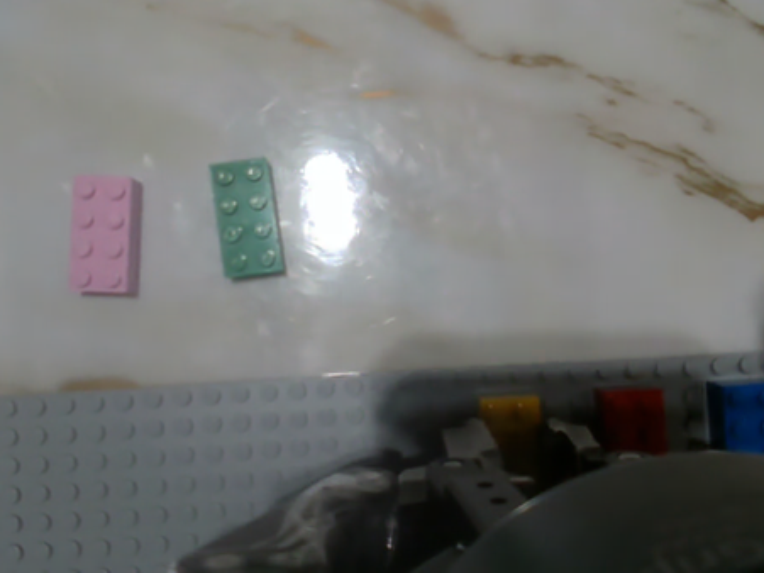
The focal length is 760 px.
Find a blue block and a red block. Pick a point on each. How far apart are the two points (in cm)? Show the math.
Blue block: at (744, 402), depth: about 20.6 cm
Red block: at (631, 429), depth: about 21.0 cm
Difference in the image plane: about 3.0 cm
Depth difference = 21.0 - 20.6 = 0.4 cm
Distance = sqrt(difference in the image plane^2 + depth difference^2) = sqrt(3.0^2 + 0.4^2) = 3.0 cm
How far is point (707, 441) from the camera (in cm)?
21.6
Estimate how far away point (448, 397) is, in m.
0.217
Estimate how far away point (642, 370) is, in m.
0.217
